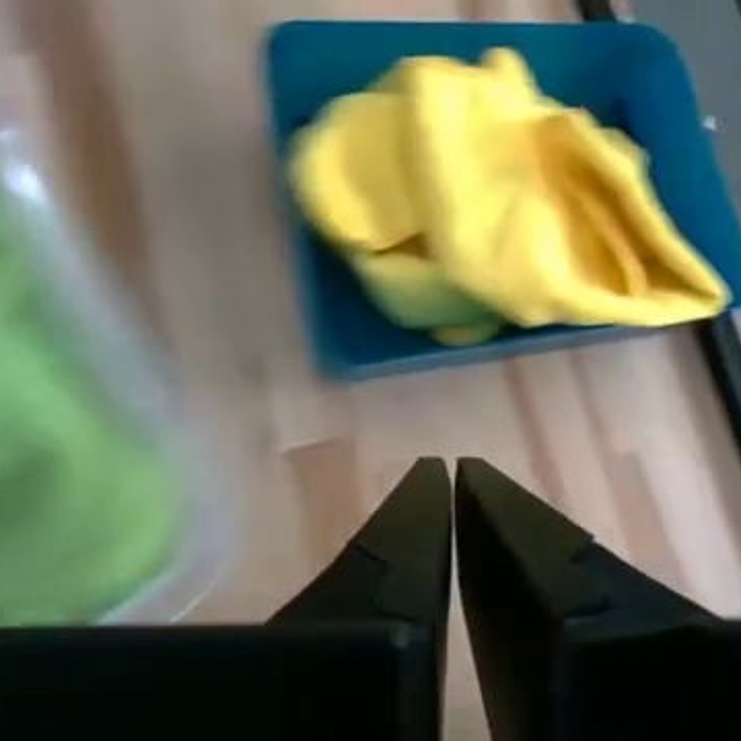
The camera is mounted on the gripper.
will need to grip the yellow towel at 476,196, how wide is it
Round it. Reply in plain English. Answer: Approximately 15 centimetres.
Ranking the blue basket at 610,68 and the yellow towel at 476,196 by distance from the camera, which comes out farther? Reply in plain English. Answer: That would be the blue basket.
